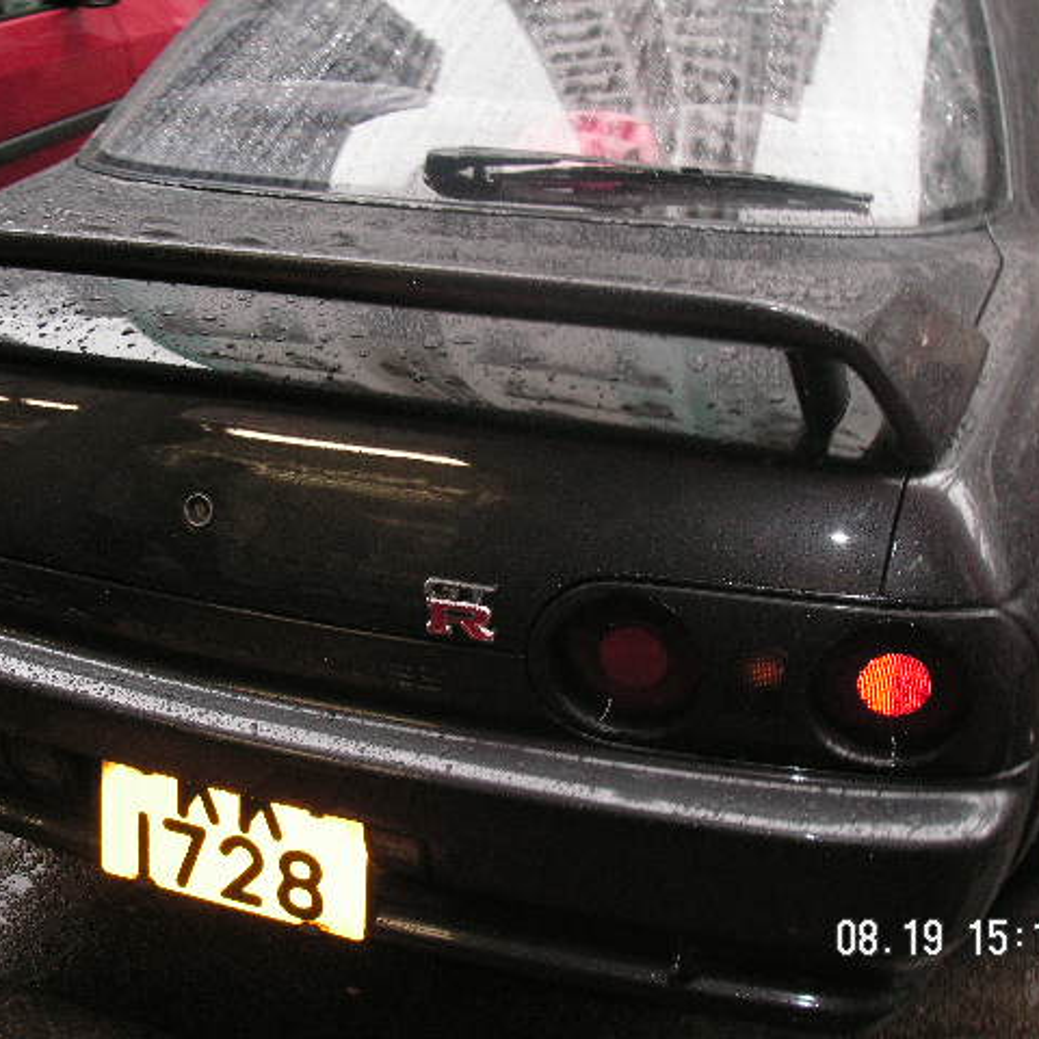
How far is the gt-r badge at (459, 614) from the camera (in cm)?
143.8
